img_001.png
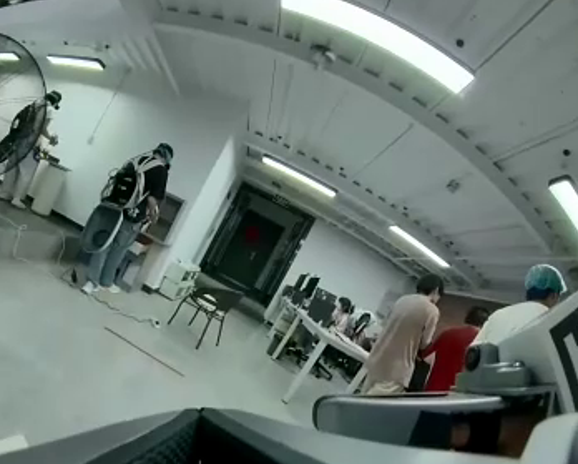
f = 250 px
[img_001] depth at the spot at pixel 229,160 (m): 3.7
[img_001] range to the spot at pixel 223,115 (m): 3.3
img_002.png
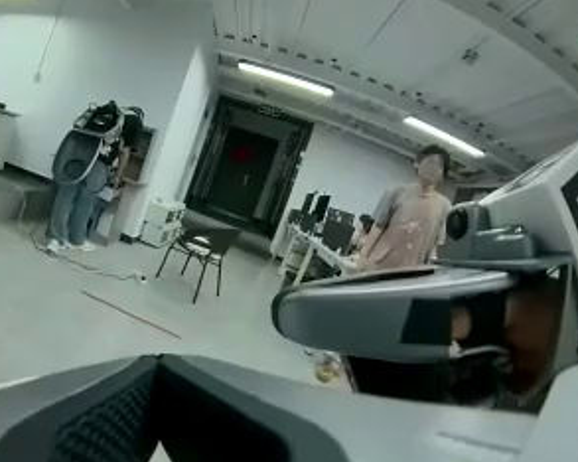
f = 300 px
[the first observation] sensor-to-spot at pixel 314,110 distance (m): 3.0
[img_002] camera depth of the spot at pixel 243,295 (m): 3.0
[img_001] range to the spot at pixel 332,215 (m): 5.2
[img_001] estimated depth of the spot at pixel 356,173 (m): 4.0
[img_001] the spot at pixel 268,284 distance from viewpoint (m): 4.8
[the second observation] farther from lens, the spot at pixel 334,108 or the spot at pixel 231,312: spot at pixel 334,108
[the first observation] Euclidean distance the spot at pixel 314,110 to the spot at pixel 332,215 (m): 2.5
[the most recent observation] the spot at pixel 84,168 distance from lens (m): 1.8
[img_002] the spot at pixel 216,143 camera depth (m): 4.7
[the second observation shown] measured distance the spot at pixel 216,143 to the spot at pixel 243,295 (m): 2.7
